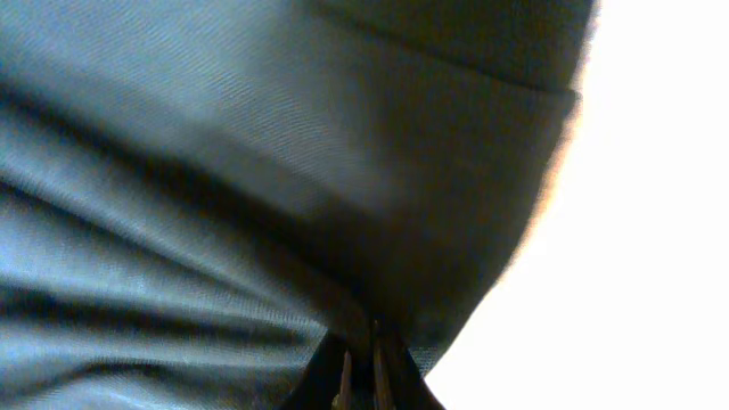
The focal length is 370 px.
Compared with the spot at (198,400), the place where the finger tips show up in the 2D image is higher.
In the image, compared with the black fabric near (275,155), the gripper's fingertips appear lower.
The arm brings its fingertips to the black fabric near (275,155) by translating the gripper 2 cm to the left, 4 cm up and 2 cm forward.
